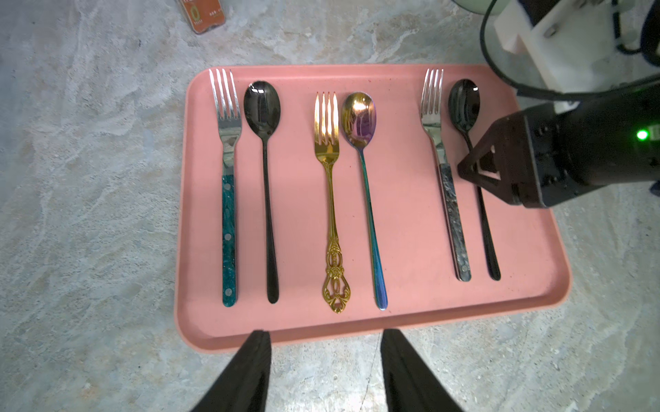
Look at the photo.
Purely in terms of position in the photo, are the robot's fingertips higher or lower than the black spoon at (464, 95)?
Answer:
lower
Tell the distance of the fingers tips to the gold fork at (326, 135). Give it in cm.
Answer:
20.0 cm
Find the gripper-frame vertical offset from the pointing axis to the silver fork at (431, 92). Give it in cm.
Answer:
7.9 cm up
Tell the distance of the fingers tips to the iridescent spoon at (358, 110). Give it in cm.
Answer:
20.9 cm
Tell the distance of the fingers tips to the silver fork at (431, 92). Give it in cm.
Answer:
29.4 cm
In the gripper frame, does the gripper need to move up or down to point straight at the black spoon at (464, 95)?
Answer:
up
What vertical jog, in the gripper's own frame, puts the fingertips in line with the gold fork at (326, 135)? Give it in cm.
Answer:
4.1 cm up
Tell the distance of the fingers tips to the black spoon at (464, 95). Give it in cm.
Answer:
28.9 cm
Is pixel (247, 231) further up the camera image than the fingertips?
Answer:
yes
